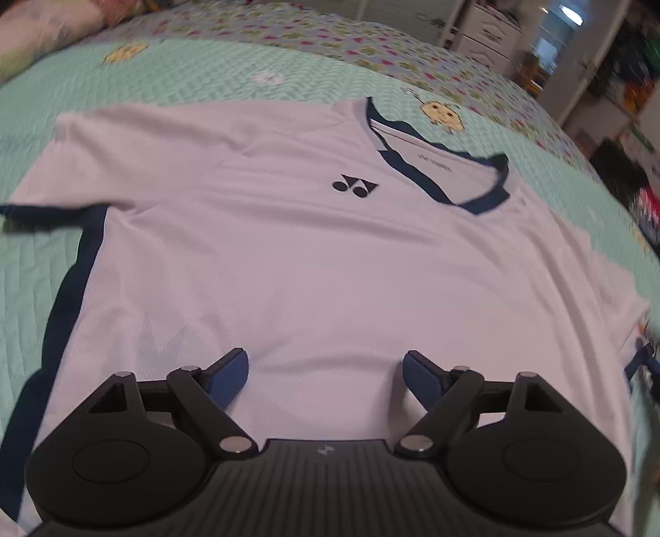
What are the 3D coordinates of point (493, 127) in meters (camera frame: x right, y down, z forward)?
(0.299, -0.269, 0.440)

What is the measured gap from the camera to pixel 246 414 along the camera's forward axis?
0.422 ft

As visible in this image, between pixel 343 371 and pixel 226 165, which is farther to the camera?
pixel 226 165

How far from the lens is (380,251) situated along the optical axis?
0.661ft

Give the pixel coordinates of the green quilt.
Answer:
(173, 79)

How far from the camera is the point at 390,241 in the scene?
0.686 feet

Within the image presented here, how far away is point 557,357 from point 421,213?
0.535ft

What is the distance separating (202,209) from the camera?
188 mm

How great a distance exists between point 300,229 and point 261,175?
6.0 centimetres

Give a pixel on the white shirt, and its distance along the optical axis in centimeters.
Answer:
(330, 256), 19.0 centimeters

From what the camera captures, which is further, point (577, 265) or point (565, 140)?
point (565, 140)

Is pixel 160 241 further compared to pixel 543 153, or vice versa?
pixel 543 153

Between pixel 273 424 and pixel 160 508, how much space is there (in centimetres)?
9.3

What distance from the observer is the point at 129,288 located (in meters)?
0.146

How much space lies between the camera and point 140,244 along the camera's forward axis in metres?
0.163

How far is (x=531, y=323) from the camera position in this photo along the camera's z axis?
197mm

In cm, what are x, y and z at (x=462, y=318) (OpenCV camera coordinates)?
(8.9, 2.7, 18.5)

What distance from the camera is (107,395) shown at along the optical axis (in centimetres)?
7.5

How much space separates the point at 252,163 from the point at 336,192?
0.071m
